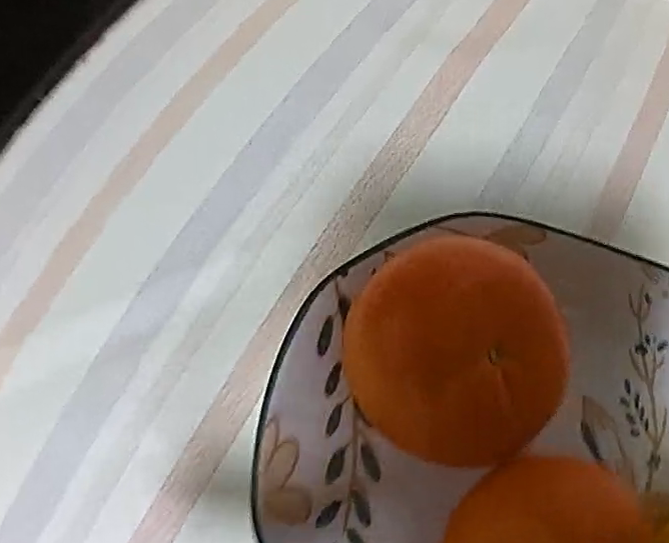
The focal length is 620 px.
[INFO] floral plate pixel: [302, 446]
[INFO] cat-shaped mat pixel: Not in the image.
